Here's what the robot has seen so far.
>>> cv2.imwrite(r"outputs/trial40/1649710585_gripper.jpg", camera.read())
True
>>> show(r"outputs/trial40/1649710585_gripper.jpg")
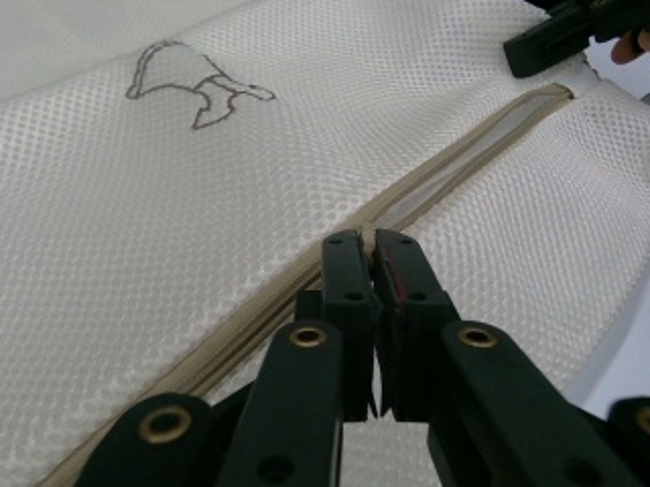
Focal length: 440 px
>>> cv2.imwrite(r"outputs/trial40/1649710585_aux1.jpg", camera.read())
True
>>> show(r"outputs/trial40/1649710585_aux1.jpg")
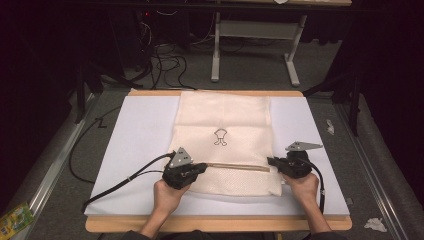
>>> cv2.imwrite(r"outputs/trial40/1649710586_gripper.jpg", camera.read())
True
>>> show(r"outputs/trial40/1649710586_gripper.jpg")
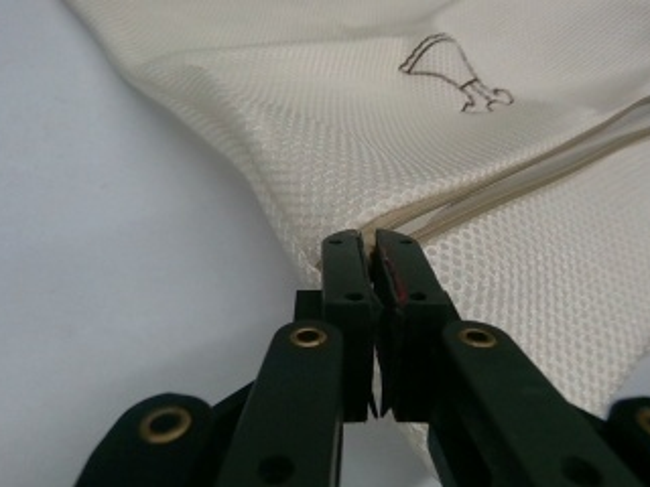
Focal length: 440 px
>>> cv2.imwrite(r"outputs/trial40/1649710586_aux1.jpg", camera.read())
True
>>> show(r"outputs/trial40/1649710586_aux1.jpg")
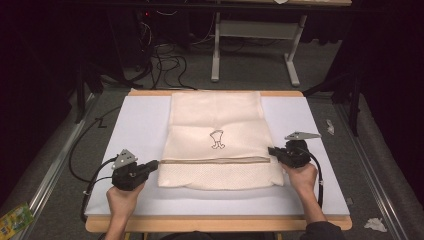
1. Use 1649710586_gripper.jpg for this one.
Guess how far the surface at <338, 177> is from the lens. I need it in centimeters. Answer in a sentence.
The photo places the surface at <338, 177> at a depth of 17.7 centimeters.
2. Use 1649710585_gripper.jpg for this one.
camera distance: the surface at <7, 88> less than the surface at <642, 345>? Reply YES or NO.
NO
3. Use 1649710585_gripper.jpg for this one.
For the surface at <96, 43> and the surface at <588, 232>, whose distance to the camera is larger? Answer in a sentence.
Measured from the camera, the farther of the surface at <96, 43> and the surface at <588, 232> is the surface at <96, 43>.
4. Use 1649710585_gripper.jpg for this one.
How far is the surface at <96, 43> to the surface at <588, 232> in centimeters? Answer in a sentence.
As the crow flies, the surface at <96, 43> to the surface at <588, 232> is 34.3 centimeters.
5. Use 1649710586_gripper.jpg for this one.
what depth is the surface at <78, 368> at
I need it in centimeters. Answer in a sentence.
The distance from the camera to the surface at <78, 368> comes out to 16.3 centimeters.
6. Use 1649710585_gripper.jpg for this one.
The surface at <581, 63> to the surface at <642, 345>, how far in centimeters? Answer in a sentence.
The surface at <581, 63> and the surface at <642, 345> sit about 16.6 centimeters from each other.
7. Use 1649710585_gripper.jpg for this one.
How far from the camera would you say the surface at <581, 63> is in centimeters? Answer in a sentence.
By my estimate, the surface at <581, 63> is 26.4 centimeters from the camera.
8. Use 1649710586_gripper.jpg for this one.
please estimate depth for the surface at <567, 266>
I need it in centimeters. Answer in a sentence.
The camera is separated from the surface at <567, 266> by 18.5 centimeters.
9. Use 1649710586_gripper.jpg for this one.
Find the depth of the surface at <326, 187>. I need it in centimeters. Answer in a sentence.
Measured from the camera, the surface at <326, 187> is 17.3 centimeters away.
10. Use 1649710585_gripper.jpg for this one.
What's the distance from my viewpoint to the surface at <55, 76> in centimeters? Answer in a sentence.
The range from the camera to the surface at <55, 76> is 28.9 centimeters.
